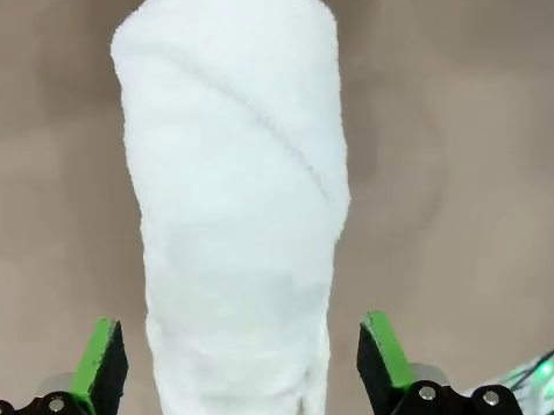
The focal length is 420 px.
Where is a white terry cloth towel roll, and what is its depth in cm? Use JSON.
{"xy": [235, 227], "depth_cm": 13.3}
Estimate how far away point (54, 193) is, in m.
0.195
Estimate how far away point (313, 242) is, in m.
0.140
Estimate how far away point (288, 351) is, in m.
0.149
